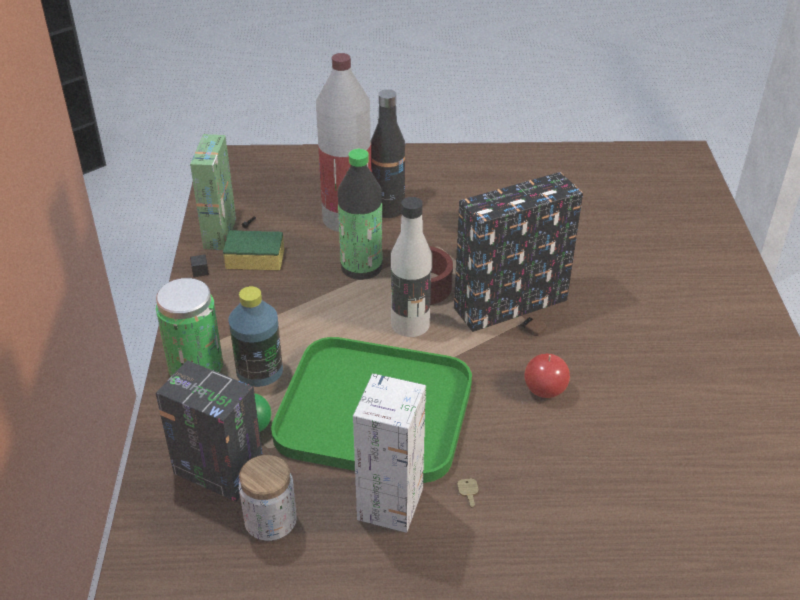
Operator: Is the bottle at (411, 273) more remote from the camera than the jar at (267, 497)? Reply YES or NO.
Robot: YES
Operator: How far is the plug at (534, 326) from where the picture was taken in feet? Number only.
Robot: 5.1
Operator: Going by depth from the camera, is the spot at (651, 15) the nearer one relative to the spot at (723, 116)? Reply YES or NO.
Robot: NO
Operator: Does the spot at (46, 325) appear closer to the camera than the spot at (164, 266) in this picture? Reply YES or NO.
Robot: YES
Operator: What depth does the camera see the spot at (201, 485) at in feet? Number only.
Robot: 4.3
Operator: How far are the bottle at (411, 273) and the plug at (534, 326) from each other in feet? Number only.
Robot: 0.7
